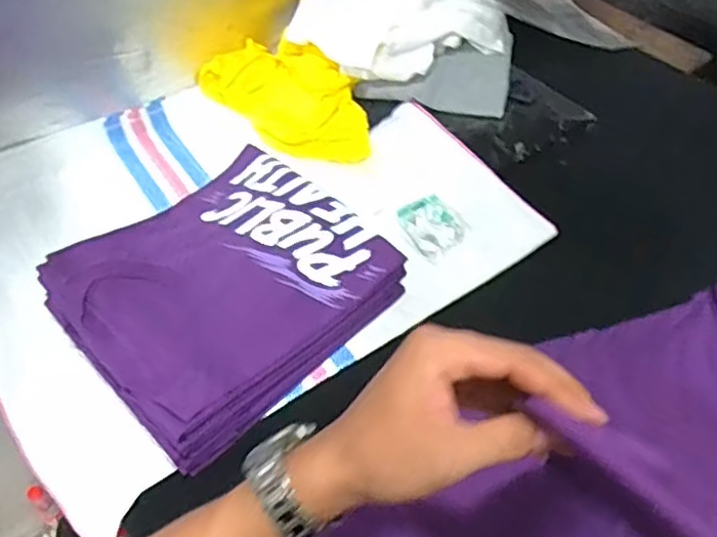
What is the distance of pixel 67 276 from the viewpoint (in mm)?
711

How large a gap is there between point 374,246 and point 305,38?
35.6 cm

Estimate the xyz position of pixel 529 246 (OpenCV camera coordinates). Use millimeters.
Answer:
(219, -28, 829)

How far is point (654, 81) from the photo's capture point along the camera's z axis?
938mm

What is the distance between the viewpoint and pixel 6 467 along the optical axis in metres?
1.227

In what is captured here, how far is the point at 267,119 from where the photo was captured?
94.1cm

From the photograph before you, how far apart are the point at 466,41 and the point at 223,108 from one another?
0.392m

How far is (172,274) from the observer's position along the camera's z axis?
73.0 cm

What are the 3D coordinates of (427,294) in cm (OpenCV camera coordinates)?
(8.7, 3.3, 81.5)

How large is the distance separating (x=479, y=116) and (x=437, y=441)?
0.728m

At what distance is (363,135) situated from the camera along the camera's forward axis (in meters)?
0.939

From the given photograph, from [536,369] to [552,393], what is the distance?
0.014 metres

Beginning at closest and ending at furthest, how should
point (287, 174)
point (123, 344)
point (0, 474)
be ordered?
point (123, 344) → point (287, 174) → point (0, 474)

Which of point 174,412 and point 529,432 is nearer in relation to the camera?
point 529,432

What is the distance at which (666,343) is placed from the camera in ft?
2.416

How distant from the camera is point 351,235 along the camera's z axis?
0.770 m

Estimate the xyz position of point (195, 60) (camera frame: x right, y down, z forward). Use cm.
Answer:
(-25.9, -32.9, 102.2)

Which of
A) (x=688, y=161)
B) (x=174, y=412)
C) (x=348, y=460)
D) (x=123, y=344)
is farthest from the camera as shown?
(x=688, y=161)

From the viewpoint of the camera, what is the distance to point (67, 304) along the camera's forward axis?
27.98 inches

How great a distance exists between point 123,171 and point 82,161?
2.47 inches

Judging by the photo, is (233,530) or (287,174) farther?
(287,174)

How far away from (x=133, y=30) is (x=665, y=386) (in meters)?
0.833

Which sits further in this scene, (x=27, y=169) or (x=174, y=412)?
(x=27, y=169)
